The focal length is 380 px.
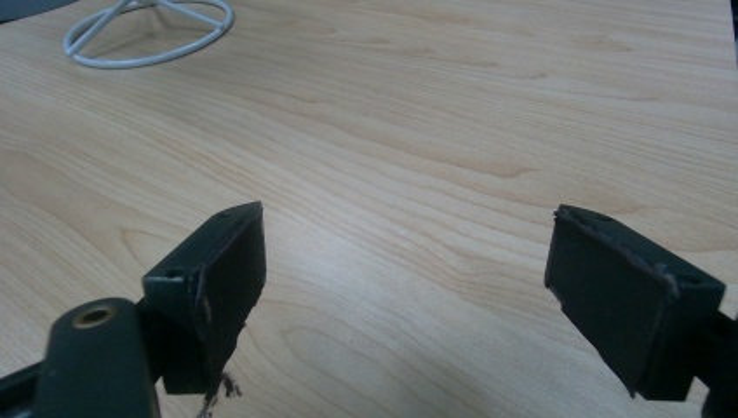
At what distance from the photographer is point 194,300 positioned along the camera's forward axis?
62mm

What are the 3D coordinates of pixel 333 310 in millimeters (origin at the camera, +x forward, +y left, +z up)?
(143, 13, -39)

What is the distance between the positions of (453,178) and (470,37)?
161 millimetres

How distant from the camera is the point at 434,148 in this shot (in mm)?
205

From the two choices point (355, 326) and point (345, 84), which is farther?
point (345, 84)

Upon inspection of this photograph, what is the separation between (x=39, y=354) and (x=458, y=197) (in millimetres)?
175

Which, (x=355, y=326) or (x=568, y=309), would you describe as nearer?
(x=568, y=309)

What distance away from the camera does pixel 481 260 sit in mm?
156

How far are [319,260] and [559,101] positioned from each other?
6.96 inches

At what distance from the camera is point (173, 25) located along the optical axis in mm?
333

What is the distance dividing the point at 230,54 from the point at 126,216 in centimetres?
16.5

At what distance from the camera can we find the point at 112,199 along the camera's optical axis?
189 mm

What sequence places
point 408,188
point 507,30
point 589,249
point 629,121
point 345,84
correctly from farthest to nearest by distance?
point 507,30, point 345,84, point 629,121, point 408,188, point 589,249

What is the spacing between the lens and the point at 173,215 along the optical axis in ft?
0.592

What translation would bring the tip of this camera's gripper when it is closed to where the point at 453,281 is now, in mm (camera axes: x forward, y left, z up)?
(38, -25, -22)

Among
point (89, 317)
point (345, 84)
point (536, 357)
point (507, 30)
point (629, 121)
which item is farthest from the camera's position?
point (507, 30)

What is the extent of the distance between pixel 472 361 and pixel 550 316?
3.5 centimetres

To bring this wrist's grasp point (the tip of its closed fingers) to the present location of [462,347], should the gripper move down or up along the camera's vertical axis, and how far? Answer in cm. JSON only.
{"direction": "down", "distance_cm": 4.2}

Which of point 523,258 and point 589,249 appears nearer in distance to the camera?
point 589,249

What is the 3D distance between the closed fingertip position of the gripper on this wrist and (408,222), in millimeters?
60

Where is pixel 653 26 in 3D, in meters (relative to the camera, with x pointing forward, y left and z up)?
(0.293, -0.222, 0.141)

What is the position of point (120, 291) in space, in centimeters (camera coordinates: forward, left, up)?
(15.2, 10.0, -3.4)

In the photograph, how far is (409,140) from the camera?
211 millimetres

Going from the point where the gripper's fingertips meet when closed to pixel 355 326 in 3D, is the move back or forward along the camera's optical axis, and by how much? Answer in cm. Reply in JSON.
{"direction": "forward", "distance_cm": 2.6}

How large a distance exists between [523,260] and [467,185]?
47 millimetres

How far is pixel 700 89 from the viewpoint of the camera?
0.763 feet

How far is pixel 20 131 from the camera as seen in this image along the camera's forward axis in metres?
0.233
